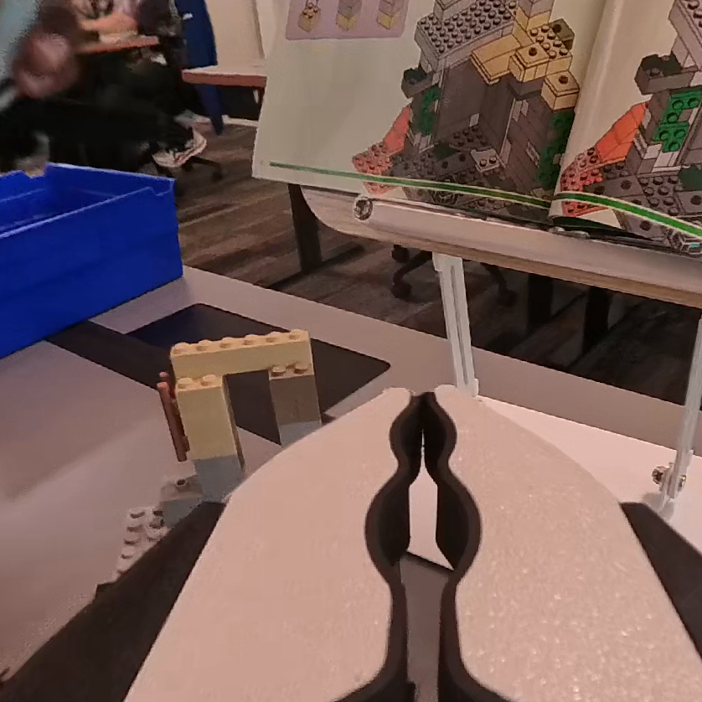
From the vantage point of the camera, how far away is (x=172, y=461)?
477mm

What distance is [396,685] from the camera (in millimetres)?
69

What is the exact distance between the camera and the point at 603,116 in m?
0.26

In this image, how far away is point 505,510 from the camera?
3.57 inches

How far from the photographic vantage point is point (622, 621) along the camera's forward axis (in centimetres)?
7.1

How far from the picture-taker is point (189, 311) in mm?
705

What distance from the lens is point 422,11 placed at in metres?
0.34

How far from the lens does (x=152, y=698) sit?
0.07 m
